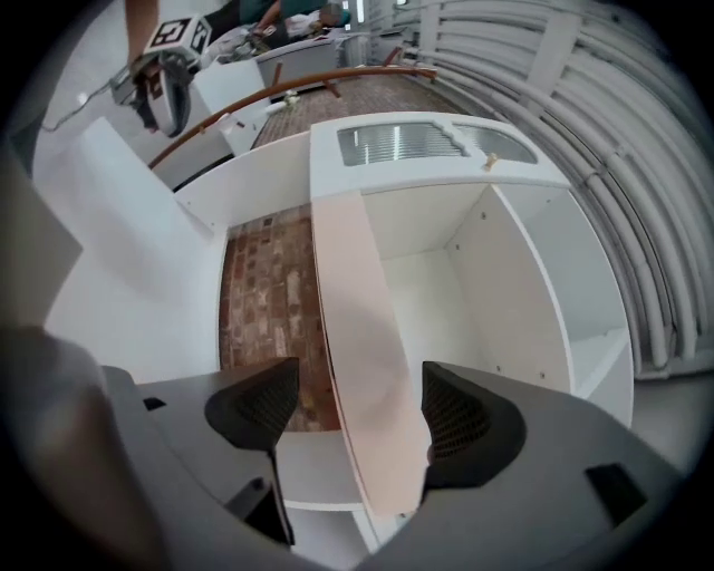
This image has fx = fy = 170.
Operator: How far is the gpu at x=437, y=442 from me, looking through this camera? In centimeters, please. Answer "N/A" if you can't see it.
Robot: N/A
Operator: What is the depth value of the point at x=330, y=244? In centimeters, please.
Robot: 20.6 cm
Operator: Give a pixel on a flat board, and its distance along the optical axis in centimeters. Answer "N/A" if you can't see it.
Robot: x=360, y=334, 16.0 cm
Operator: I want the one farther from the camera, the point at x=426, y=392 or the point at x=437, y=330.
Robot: the point at x=437, y=330
